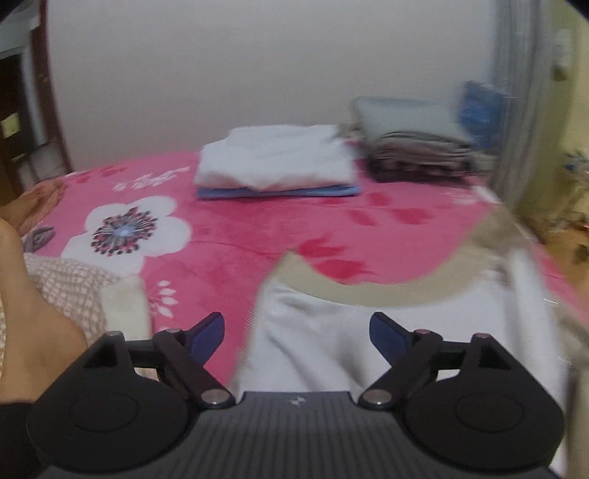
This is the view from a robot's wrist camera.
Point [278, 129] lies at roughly 54.0 centimetres from the camera.
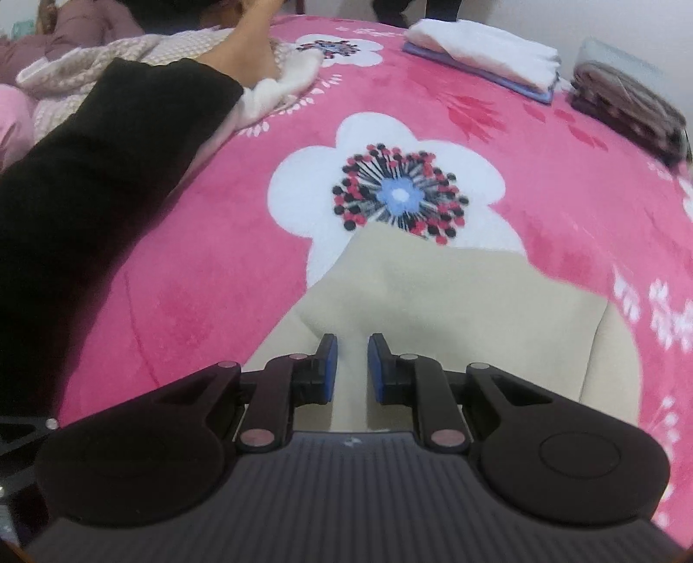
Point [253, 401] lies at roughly 6.9 centimetres from the camera.
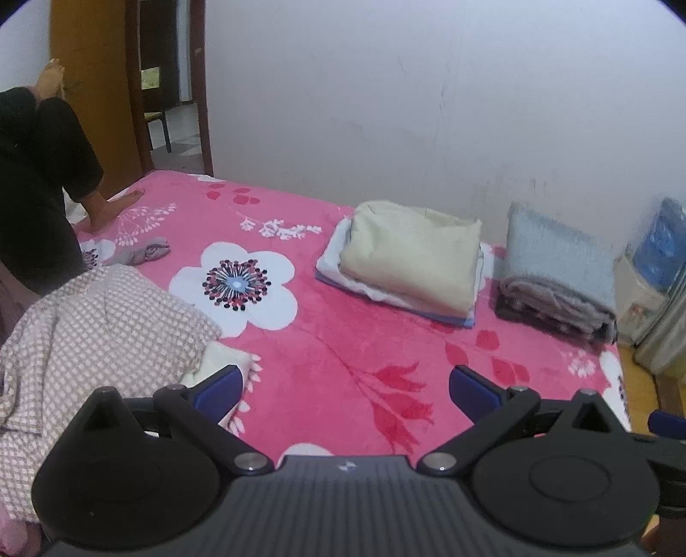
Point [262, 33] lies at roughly 106.4 centimetres from the camera.
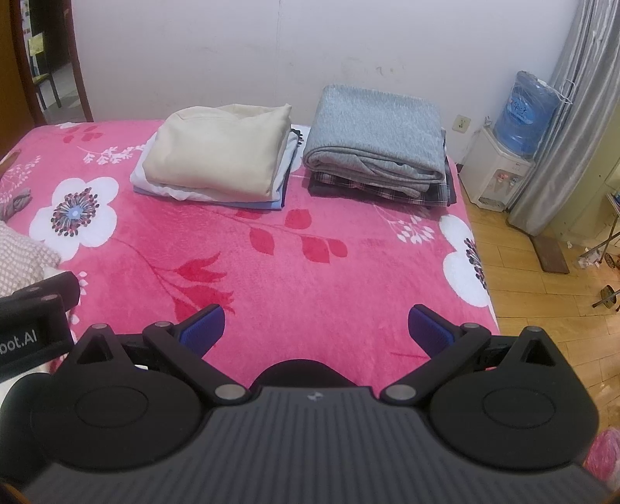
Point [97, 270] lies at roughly 34.8 centimetres from the camera.
